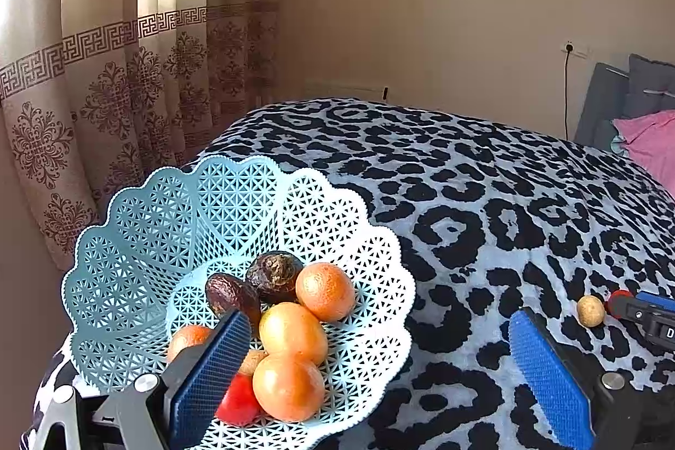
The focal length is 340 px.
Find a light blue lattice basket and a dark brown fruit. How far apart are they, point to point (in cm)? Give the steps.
Light blue lattice basket: at (135, 284), depth: about 18.7 cm
Dark brown fruit: at (272, 274), depth: about 21.7 cm
Gap in the image plane: about 9.8 cm
Depth gap = 21.7 - 18.7 = 3.0 cm
Straight-line distance = sqrt(gap in the image plane^2 + depth gap^2) = sqrt(9.8^2 + 3.0^2) = 10.2 cm
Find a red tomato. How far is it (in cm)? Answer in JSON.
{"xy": [238, 407], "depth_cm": 13.7}
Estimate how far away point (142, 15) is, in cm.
48.6
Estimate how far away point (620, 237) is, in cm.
34.1
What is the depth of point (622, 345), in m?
0.23
